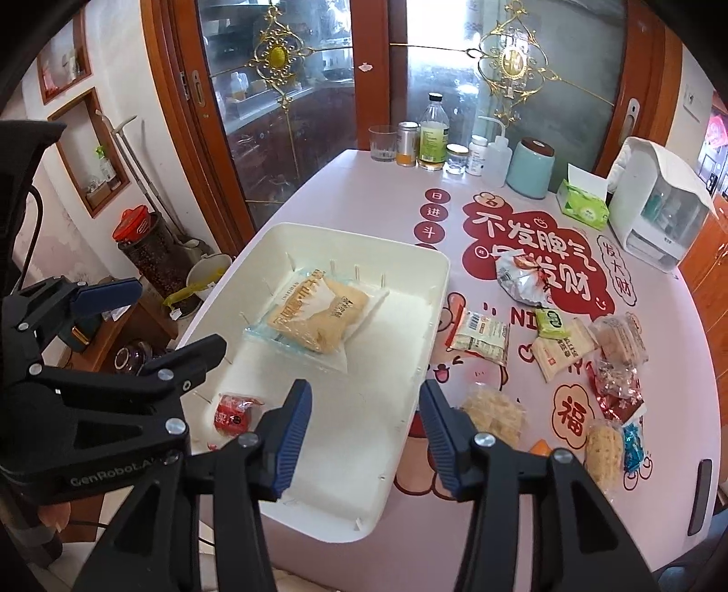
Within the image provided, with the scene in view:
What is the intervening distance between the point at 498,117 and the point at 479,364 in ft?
2.03

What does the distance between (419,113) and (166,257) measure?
119.9 centimetres

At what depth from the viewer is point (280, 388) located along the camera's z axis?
31.1 centimetres

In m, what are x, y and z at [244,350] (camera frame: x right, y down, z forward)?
(-0.159, 0.049, 0.342)

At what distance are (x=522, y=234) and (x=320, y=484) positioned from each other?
1.748ft

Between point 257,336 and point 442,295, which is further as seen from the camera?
point 257,336

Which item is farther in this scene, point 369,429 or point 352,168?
point 352,168

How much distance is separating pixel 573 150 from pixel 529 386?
2.151 ft

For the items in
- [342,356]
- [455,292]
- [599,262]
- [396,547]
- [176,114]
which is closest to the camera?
[396,547]

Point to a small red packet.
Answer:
(235, 412)

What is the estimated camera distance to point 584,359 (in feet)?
1.02

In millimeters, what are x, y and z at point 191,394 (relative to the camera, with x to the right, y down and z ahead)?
(-201, 94, 268)

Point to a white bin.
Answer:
[432,319]

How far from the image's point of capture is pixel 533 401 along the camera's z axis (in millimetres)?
288

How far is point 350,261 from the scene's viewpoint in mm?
374

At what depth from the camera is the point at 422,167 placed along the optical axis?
0.62 metres

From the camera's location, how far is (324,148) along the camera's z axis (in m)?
0.77

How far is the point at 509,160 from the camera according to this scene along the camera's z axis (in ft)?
1.70

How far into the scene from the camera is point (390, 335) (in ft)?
1.14
